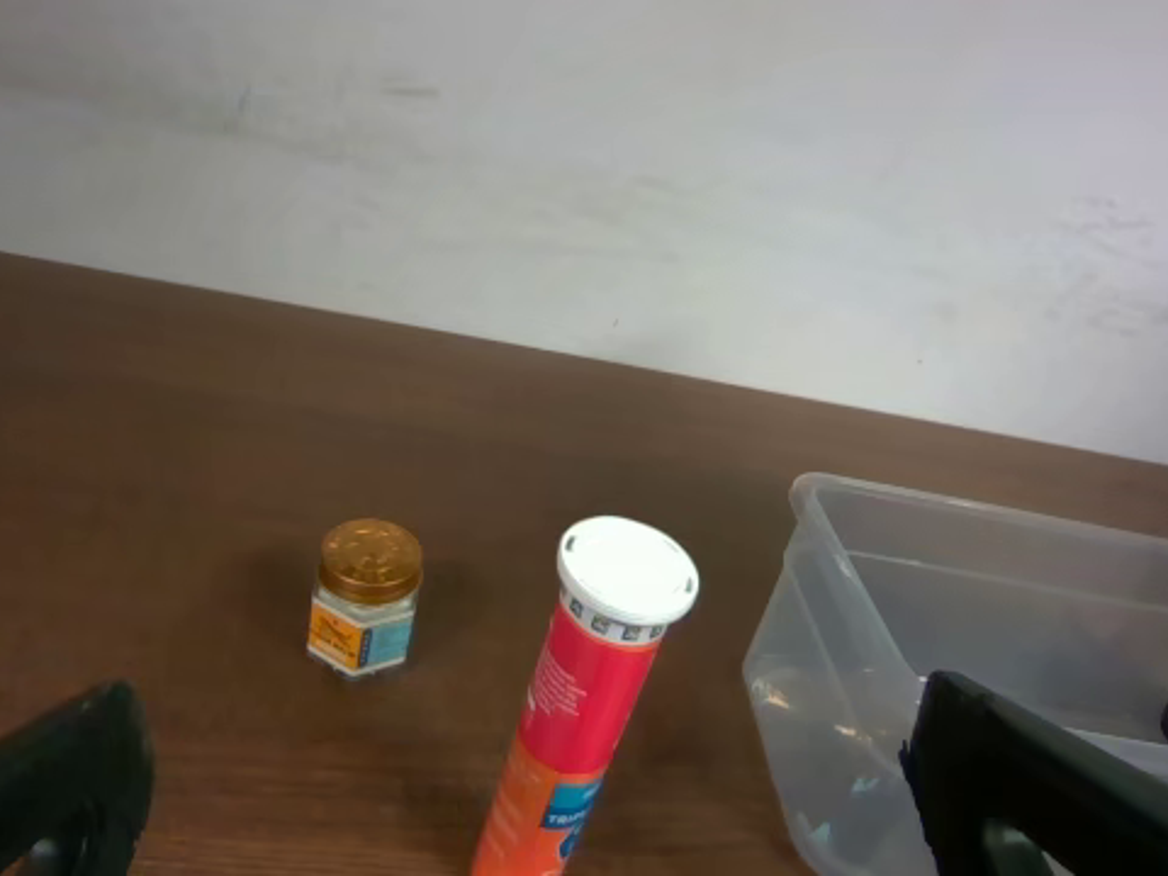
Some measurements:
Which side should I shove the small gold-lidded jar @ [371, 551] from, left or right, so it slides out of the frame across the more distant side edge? Left.
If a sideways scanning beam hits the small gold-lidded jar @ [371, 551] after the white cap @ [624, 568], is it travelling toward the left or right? Left.
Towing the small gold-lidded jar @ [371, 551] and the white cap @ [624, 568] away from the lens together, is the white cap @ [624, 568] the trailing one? Yes.
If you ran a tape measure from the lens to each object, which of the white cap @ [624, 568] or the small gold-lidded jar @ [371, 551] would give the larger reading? The small gold-lidded jar.
